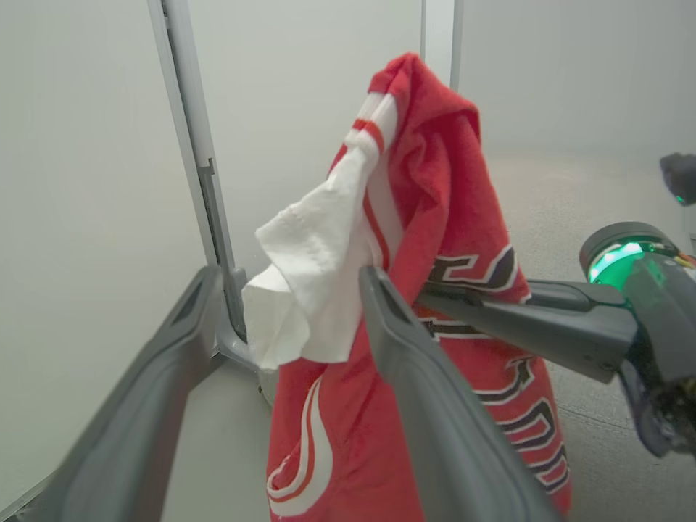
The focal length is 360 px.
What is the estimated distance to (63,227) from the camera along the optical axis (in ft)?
1.571

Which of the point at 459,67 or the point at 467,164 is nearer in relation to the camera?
the point at 467,164

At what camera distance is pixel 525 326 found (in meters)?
0.151

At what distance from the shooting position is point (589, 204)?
27.86 inches

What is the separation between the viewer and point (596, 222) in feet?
2.046

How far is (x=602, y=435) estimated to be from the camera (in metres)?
0.328

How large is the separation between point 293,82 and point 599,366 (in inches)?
33.73

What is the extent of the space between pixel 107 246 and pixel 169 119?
0.817 feet

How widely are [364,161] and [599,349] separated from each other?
0.379 feet

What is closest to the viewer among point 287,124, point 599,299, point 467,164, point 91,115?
point 467,164

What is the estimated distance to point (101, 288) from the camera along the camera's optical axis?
549 millimetres

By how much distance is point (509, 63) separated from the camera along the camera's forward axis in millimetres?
1247

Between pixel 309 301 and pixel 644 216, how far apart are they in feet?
2.505

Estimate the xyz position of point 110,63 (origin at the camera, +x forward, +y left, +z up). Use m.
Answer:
(0.484, 0.361, 0.304)

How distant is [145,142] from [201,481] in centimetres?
60.6

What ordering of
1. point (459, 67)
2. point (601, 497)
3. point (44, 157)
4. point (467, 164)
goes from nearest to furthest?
point (467, 164)
point (601, 497)
point (44, 157)
point (459, 67)

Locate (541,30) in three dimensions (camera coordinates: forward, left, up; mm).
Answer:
(1146, -608, 727)

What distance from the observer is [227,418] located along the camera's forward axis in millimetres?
726

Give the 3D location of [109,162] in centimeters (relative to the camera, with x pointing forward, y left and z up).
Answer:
(51.7, 38.1, 15.8)

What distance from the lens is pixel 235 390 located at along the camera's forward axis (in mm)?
792

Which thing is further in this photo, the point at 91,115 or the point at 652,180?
the point at 652,180

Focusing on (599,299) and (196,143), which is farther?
(196,143)

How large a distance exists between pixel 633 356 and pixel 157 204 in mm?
660
